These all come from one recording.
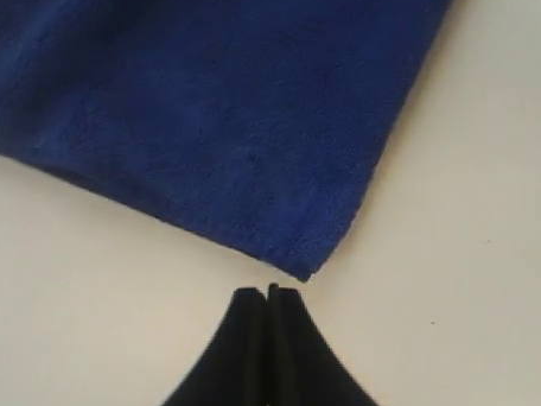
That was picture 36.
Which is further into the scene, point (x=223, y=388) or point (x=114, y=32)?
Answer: point (x=114, y=32)
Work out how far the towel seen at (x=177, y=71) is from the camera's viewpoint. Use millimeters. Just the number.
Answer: 225
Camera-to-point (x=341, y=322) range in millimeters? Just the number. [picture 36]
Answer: 235
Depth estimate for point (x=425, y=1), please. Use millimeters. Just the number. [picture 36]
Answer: 215
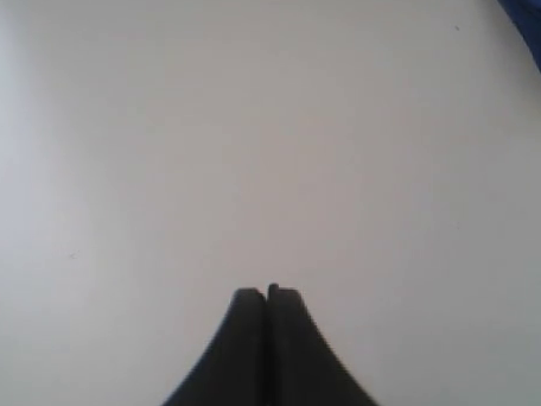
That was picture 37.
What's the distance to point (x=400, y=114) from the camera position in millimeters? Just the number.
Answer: 334
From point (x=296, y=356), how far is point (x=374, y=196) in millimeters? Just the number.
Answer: 210
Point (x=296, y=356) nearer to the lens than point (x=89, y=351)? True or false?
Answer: True.
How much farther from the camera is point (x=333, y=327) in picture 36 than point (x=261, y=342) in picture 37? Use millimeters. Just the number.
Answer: 141
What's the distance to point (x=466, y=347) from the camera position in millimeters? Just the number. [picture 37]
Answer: 234
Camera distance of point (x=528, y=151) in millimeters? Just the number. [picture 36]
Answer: 222
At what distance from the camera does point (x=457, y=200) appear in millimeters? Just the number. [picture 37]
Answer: 286
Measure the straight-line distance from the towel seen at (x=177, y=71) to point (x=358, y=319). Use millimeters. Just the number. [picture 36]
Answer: 121
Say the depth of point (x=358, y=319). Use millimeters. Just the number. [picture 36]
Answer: 234
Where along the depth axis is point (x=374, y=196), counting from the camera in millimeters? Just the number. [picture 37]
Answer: 292
